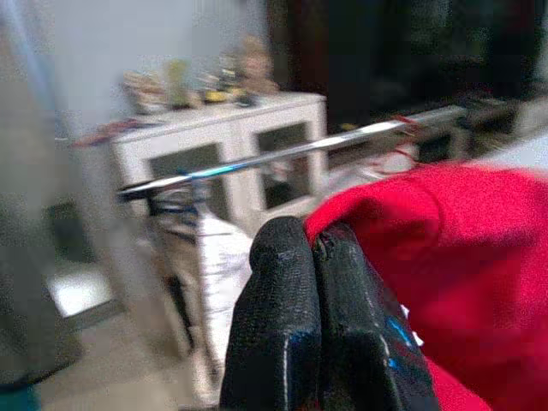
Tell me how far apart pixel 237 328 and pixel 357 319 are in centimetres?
2.2

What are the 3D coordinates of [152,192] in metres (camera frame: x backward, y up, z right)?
(-0.559, 0.025, -0.200)

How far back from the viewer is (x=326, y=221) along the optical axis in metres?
0.083

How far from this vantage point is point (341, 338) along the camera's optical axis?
59 mm

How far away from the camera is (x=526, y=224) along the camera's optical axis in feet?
0.314

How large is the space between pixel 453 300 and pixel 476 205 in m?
0.035

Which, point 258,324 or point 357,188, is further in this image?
point 357,188

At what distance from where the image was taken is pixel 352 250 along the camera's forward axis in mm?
74

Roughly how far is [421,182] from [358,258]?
3.6 cm

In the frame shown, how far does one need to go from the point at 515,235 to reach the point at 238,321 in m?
0.080

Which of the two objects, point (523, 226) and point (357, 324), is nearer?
point (357, 324)

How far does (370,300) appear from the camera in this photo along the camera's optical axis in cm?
6.4

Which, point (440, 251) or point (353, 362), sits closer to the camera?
point (353, 362)

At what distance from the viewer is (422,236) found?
0.089 meters

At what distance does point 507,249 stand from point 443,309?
2.7 centimetres

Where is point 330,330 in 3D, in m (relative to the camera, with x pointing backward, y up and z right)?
(-0.061, -0.022, 0.009)

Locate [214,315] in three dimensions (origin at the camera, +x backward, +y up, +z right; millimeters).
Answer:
(-529, -164, -95)

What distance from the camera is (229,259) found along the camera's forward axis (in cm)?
55.2

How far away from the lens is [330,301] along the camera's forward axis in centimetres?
6.5

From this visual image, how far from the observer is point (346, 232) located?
0.080m
